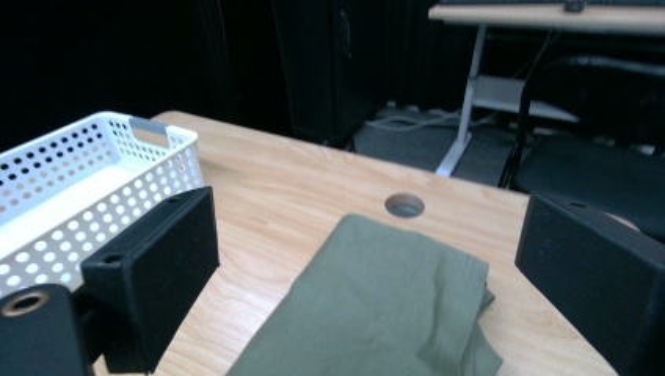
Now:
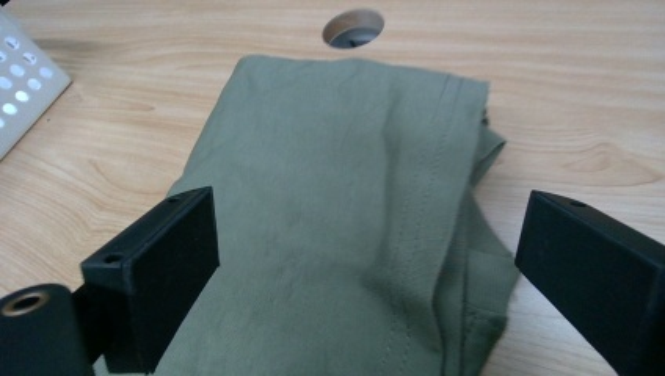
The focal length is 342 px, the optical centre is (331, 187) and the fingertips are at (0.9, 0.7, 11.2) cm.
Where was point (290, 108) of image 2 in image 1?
[380, 252]
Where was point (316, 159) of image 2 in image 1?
[394, 283]
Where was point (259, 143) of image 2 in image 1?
[360, 267]
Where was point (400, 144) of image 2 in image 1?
[444, 285]
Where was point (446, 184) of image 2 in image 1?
[467, 310]
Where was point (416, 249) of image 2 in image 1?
[451, 339]
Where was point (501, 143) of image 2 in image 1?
[492, 297]
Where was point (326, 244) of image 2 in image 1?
[398, 330]
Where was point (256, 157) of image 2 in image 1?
[358, 274]
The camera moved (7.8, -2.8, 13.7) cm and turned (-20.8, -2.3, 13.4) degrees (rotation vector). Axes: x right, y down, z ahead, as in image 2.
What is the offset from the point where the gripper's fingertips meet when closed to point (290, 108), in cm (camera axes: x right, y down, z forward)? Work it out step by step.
In image 1: (380, 252)
Lens distortion: small
Corrected for the turn = (380, 252) rotated by (20.8, 2.3, -13.4) degrees = (394, 113)
Disparity in x = 394 − 290 = 104 px
Pixels from centre = 394 − 331 = 63 px
Depth = (focal length × move right − pixels from centre × move ahead) / disparity = (342 × 7.8 − 63 × 13.7) / 104 = (2667.6 − 863.1) / 104 = 1804.5 / 104 = 17.4 cm
Right of the camera = (x − centre x) × depth / focal length = (290 − 331) × 17.4 / 342 = -2.1 cm
Down from the camera = (y − centre y) × depth / focal length = (108 − 187) × 17.4 / 342 = -4.0 cm
From the fingertips = (right, down, depth) − fingertips = (-2.1, -4.0, 17.4) − (0.9, 0.7, 11.2) = (-3.0, -4.7, 6.2) cm
If I closed now, would that point be between the fingertips? no
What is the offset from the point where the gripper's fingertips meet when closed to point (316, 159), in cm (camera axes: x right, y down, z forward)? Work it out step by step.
In image 1: (394, 283)
Lens distortion: small
Corrected for the turn = (394, 283) rotated by (20.8, 2.3, -13.4) degrees = (412, 139)
Disparity in x = 412 − 316 = 96 px
Pixels from centre = 412 − 331 = 81 px
Depth = (focal length × move right − pixels from centre × move ahead) / disparity = (342 × 7.8 − 81 × 13.7) / 96 = (2667.6 − 1109.7) / 96 = 1557.9 / 96 = 16.2 cm
Right of the camera = (x − centre x) × depth / focal length = (316 − 331) × 16.2 / 342 = -0.7 cm
Down from the camera = (y − centre y) × depth / focal length = (159 − 187) × 16.2 / 342 = -1.3 cm
From the fingertips = (right, down, depth) − fingertips = (-0.7, -1.3, 16.2) − (0.9, 0.7, 11.2) = (-1.6, -2.0, 5.0) cm
If I closed now, would that point be between the fingertips? no
